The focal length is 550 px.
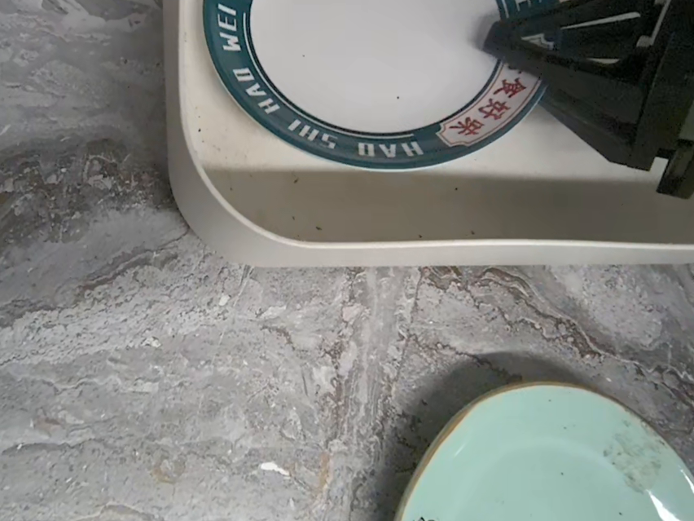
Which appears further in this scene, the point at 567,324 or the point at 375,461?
the point at 567,324

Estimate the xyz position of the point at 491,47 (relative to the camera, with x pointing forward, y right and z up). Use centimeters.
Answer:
(35.8, 8.0, 11.8)

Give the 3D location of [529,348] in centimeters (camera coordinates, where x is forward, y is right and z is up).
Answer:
(34.9, 9.7, -4.6)

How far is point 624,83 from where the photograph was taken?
0.303 m

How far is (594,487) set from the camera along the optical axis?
13.33 inches

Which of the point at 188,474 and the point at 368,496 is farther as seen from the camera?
the point at 368,496

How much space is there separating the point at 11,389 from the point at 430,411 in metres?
0.211

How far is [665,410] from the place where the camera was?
1.258 ft

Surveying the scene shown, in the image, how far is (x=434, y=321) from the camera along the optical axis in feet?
1.059

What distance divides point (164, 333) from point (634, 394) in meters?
0.279

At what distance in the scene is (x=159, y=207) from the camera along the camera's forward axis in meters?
0.262

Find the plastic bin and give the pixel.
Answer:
(407, 228)

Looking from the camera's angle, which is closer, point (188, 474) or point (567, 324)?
point (188, 474)

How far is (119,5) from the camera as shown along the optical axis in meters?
0.271

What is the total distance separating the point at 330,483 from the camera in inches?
10.92

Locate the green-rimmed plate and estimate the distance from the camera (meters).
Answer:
(364, 8), 0.337 meters

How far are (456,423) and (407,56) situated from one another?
195 millimetres

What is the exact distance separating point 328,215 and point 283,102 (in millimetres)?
63

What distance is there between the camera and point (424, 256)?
0.850 ft
